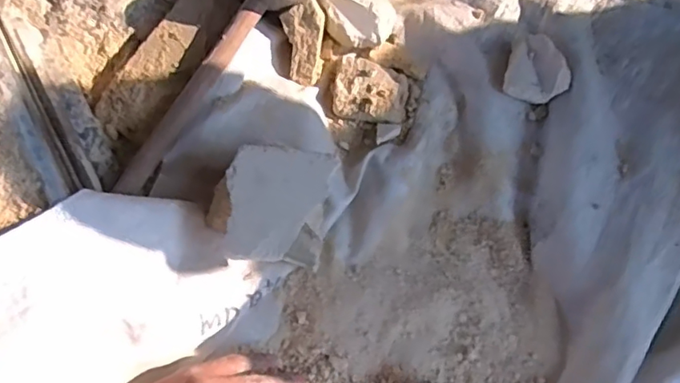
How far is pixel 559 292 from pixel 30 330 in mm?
446

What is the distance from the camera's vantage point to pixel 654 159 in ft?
1.827

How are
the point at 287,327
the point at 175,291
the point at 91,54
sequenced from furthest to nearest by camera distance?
the point at 91,54 → the point at 287,327 → the point at 175,291

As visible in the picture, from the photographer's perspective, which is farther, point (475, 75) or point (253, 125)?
point (475, 75)

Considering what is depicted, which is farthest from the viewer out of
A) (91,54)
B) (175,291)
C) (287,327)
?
(91,54)

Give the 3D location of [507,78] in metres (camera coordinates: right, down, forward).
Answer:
(0.168, -0.113, 0.580)

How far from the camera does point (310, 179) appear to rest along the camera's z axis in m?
0.498

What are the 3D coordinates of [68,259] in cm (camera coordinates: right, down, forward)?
(-19.8, 5.0, 41.6)

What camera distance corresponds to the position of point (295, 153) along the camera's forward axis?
503 millimetres

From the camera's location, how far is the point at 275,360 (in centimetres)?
51.8

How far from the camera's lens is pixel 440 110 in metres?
0.584

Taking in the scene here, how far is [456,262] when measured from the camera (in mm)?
556

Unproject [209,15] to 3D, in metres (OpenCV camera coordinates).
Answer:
(-0.130, -0.174, 0.576)

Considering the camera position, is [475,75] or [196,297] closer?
[196,297]

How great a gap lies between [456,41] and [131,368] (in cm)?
44.4

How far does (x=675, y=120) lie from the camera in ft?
1.870

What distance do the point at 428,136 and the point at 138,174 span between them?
280 millimetres

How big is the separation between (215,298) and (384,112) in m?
0.239

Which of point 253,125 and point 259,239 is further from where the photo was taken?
point 253,125

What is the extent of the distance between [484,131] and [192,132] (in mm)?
287

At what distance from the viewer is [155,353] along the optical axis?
0.478m

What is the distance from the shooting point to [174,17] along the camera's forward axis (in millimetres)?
579

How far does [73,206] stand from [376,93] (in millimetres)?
296
